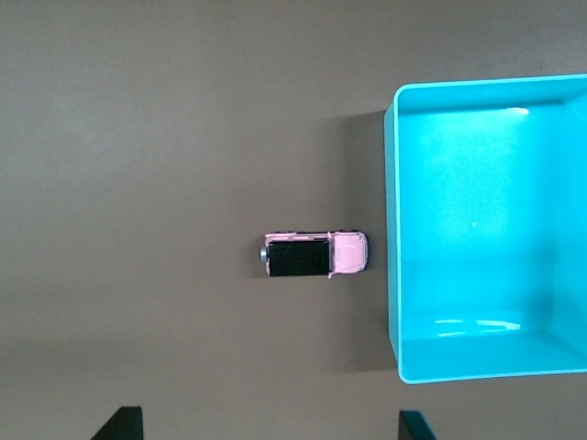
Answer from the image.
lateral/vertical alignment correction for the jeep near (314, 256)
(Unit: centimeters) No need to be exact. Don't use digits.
right by three centimetres and up by two centimetres
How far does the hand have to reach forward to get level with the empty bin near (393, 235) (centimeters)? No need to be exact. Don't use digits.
thirty-three centimetres
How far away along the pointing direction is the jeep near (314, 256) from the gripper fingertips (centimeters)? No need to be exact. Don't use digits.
thirty-six centimetres
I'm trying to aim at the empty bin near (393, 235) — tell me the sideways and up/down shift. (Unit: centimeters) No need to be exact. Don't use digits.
right by eleven centimetres and up by five centimetres
